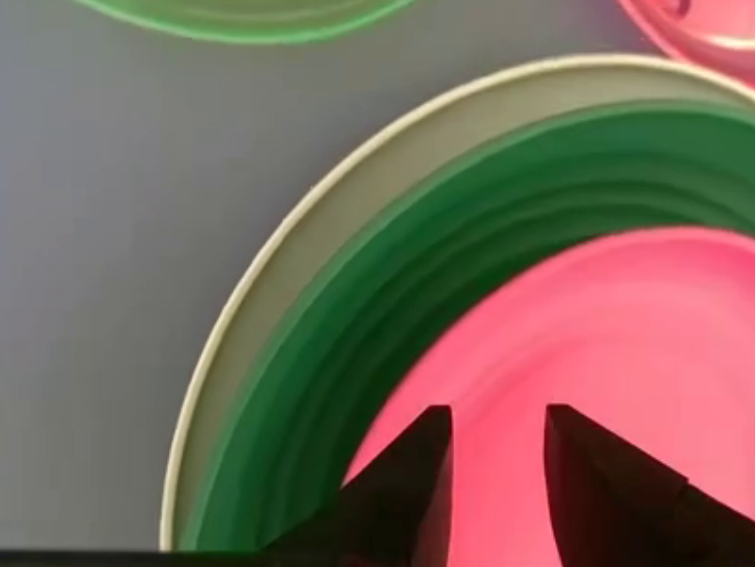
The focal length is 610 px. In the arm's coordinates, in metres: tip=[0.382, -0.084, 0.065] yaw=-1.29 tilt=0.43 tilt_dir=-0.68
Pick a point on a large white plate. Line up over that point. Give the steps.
Large white plate: pixel (543, 89)
Where the gripper would land: (422, 384)
Gap right in the picture ≈ 0.036 m
Gap up in the picture ≈ 0.074 m
Picture right, in the arm's axes = (cos(yaw), sin(yaw)) = (cos(-1.29), sin(-1.29)) = (0.277, -0.961)
Picture up, in the arm's axes = (-sin(yaw), cos(yaw)) = (0.961, 0.277)
Move = gap right · picture right + gap up · picture up = 0.036 · (0.277, -0.961) + 0.074 · (0.961, 0.277) = (0.081, -0.014) m
Target = tip + move = (0.382, -0.084) + (0.081, -0.014) = (0.463, -0.098) m
Length of the move = √(0.081² + (-0.014)²) = 0.082 m
Already lined up (within 0.02 m)? 0.082 ≥ 0.02, so no
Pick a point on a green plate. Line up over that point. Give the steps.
Green plate: pixel (610, 168)
Where the gripper would land: (422, 384)
Gap right in the picture ≈ 0.052 m
Gap up in the picture ≈ 0.054 m
Picture right, in the arm's axes = (cos(yaw), sin(yaw)) = (cos(-1.29), sin(-1.29)) = (0.277, -0.961)
Picture up, in the arm's axes = (-sin(yaw), cos(yaw)) = (0.961, 0.277)
Move = gap right · picture right + gap up · picture up = 0.052 · (0.277, -0.961) + 0.054 · (0.961, 0.277) = (0.066, -0.035) m
Target = tip + move = (0.382, -0.084) + (0.066, -0.035) = (0.448, -0.119) m
Length of the move = √(0.066² + (-0.035)²) = 0.075 m
Already lined up (within 0.02 m)? 0.075 ≥ 0.02, so no
